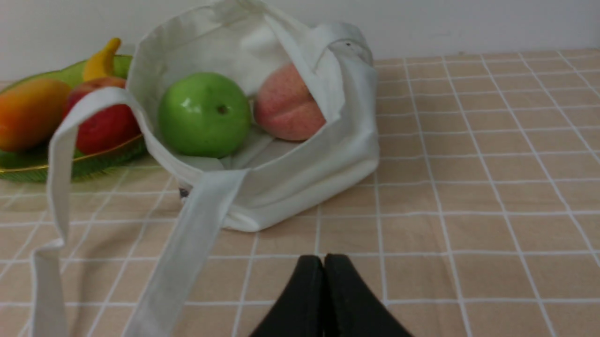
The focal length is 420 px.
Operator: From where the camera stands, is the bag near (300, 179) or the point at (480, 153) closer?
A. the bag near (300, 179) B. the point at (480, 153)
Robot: A
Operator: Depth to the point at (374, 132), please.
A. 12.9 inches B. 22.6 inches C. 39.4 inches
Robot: A
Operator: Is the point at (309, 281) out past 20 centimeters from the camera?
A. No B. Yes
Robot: A
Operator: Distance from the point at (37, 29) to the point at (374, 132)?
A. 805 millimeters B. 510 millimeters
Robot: B
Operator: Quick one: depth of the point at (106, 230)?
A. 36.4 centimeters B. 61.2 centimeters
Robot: A
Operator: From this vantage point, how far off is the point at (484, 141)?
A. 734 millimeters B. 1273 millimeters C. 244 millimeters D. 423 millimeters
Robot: D
